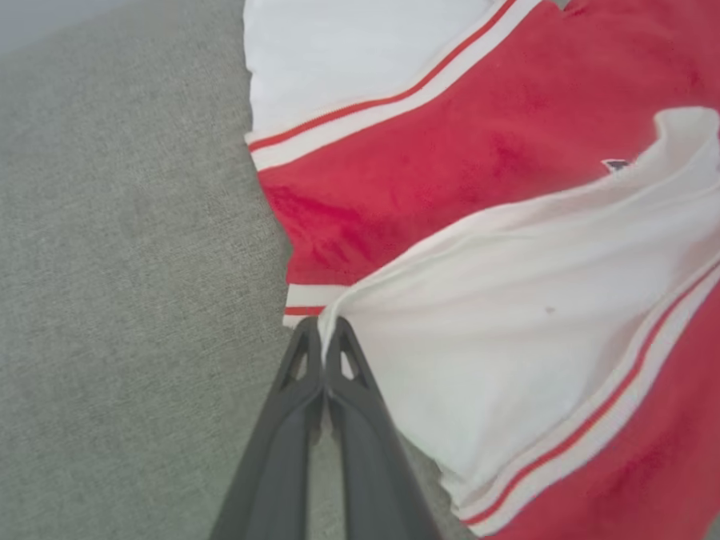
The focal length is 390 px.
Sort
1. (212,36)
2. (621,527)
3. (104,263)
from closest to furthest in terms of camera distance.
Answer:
(621,527), (104,263), (212,36)

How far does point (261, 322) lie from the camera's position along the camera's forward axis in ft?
0.551

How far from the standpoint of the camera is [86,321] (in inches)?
6.55

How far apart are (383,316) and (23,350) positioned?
163 mm

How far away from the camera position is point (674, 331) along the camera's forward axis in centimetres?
15.6

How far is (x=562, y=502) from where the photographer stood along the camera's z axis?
0.143 m

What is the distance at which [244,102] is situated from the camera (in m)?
0.196

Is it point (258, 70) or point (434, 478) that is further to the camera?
point (258, 70)

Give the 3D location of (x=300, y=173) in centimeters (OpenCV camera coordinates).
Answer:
(-2.7, -4.4, 17.5)

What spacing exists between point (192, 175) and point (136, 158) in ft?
0.107

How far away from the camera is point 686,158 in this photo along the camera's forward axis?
0.566 feet

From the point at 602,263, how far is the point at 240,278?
149 mm

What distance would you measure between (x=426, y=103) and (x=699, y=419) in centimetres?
16.7

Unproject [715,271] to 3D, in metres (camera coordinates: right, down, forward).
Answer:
(0.140, 0.001, 0.161)

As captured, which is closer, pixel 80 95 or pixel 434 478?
pixel 434 478

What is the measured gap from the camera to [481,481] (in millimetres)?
145

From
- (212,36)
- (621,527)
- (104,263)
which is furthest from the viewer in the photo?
(212,36)

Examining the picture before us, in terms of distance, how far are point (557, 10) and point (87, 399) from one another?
11.37 inches

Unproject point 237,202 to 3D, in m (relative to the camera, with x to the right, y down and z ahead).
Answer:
(-0.058, -0.032, 0.181)

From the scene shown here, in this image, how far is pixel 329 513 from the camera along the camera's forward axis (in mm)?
156

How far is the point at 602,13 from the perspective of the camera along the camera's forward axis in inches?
7.82

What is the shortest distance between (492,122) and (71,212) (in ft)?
0.671
